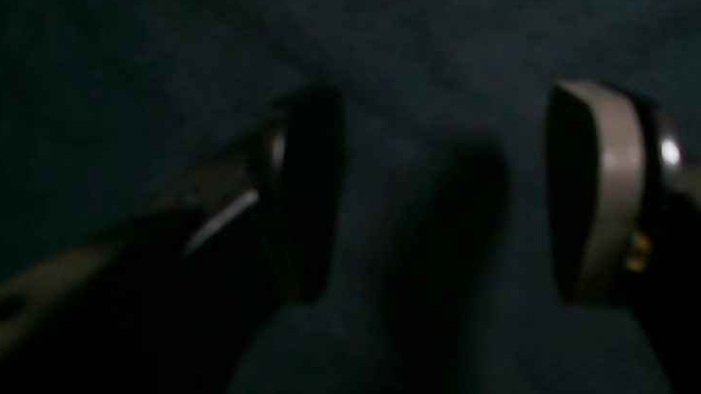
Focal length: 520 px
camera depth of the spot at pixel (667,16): 5.4 in
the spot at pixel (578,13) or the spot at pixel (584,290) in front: the spot at pixel (584,290)
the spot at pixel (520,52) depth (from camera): 5.6 in
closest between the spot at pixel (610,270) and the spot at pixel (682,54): the spot at pixel (610,270)
